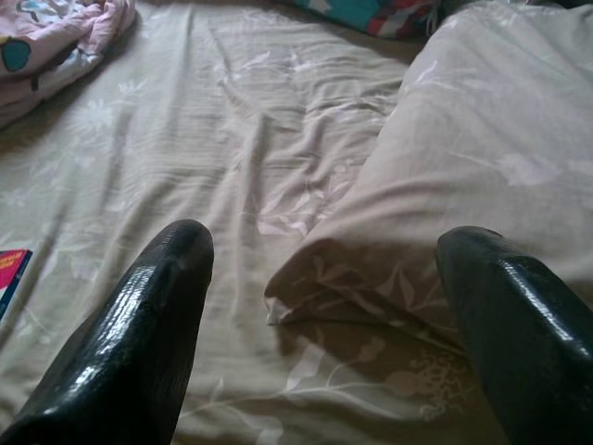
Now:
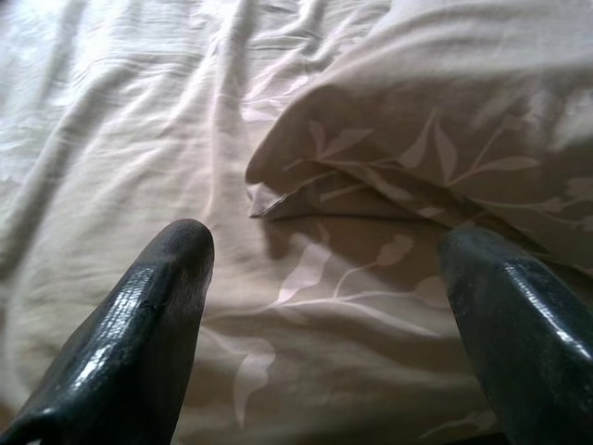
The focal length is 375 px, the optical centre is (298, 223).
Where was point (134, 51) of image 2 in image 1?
[173, 165]
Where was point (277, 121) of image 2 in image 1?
[290, 256]
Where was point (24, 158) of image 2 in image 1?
[90, 259]
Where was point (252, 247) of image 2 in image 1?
[268, 344]
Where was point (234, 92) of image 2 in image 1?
[253, 209]
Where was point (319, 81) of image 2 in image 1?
[321, 231]
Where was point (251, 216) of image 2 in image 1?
[268, 324]
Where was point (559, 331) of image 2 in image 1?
on the gripper
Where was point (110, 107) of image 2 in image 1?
[156, 215]
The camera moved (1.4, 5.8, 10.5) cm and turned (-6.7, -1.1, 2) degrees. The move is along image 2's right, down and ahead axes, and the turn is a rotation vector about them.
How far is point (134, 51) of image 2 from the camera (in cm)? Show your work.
Same point in image 1: (173, 165)
Lens distortion: small
Corrected for the turn = (173, 165) rotated by (6.7, 1.1, -2) degrees = (175, 124)
Shift in y = 124 − 51 = 73 px
Pixels from centre = 124 − 223 = -99 px
Depth = (focal length × move down − pixels from centre × move ahead) ÷ shift = (375 × 5.8 − (-99) × 10.5) ÷ 73 = (2175 − (-1039.5)) ÷ 73 = 3214.5 ÷ 73 = 44.0 cm
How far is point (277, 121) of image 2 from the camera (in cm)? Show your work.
Same point in image 1: (290, 256)
Lens distortion: small
Corrected for the turn = (290, 256) rotated by (6.7, 1.1, -2) degrees = (298, 212)
Shift in y = 212 − 121 = 91 px
Pixels from centre = 212 − 223 = -11 px
Depth = (focal length × move down − pixels from centre × move ahead) ÷ shift = (375 × 5.8 − (-11) × 10.5) ÷ 91 = (2175 − (-115.5)) ÷ 91 = 2290.5 ÷ 91 = 25.2 cm
